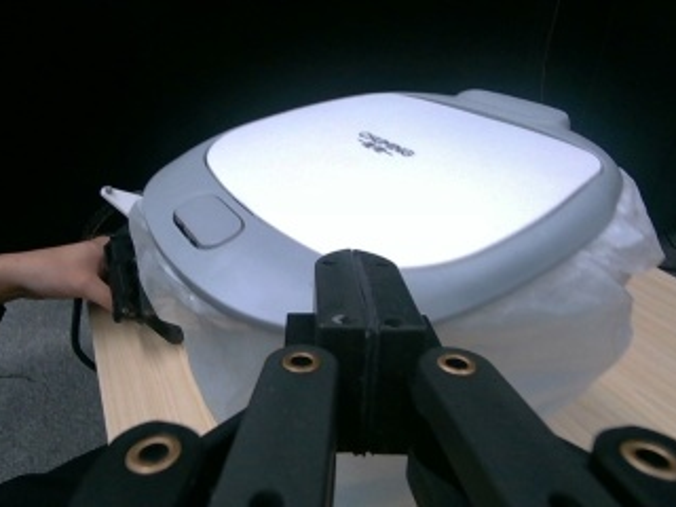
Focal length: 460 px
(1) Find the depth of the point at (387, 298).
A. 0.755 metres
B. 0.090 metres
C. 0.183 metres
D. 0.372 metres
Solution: B. 0.090 metres
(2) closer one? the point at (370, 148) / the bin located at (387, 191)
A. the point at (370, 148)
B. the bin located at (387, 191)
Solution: B. the bin located at (387, 191)
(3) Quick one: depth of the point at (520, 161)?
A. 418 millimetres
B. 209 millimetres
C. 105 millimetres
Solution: B. 209 millimetres
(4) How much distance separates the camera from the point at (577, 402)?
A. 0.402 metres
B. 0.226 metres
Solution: A. 0.402 metres
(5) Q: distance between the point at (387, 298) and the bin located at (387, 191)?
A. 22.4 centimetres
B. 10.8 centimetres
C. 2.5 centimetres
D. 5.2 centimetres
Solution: B. 10.8 centimetres
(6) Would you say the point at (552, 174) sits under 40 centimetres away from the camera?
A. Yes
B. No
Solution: A. Yes
